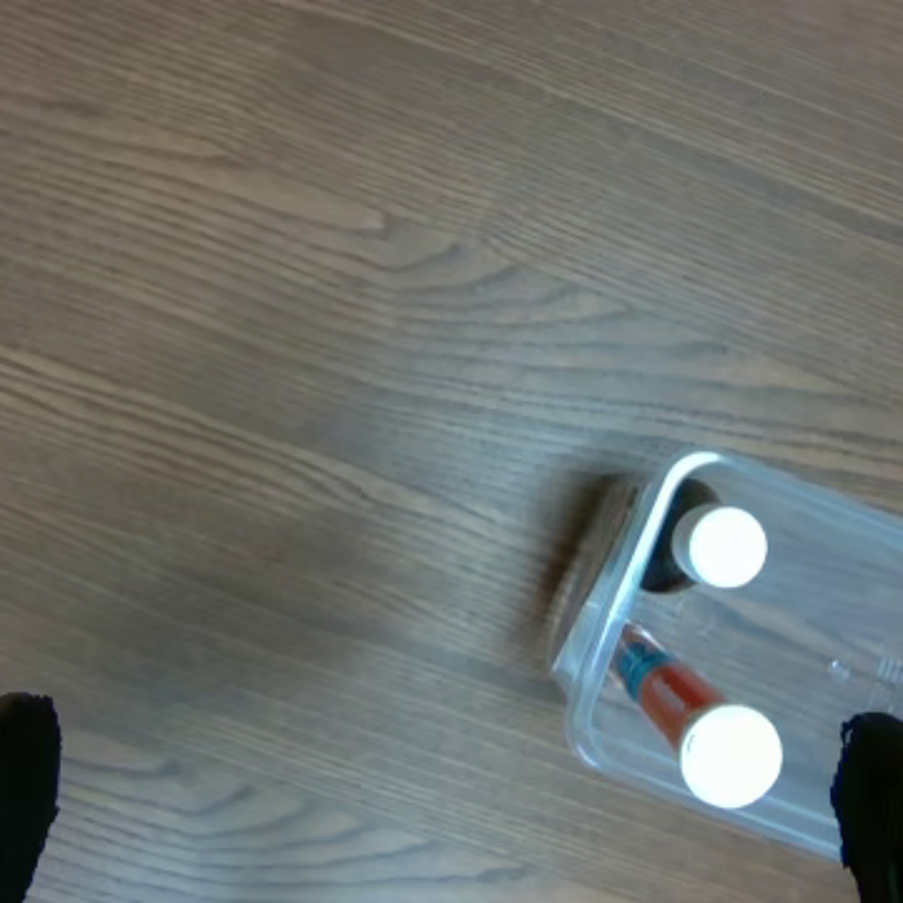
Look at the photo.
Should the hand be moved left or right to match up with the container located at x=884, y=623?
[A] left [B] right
[B] right

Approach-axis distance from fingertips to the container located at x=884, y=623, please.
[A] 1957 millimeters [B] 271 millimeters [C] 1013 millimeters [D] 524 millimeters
[B] 271 millimeters

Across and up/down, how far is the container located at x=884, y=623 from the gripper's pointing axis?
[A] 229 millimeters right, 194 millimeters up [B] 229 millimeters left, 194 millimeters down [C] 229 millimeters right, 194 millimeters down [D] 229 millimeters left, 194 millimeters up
[C] 229 millimeters right, 194 millimeters down

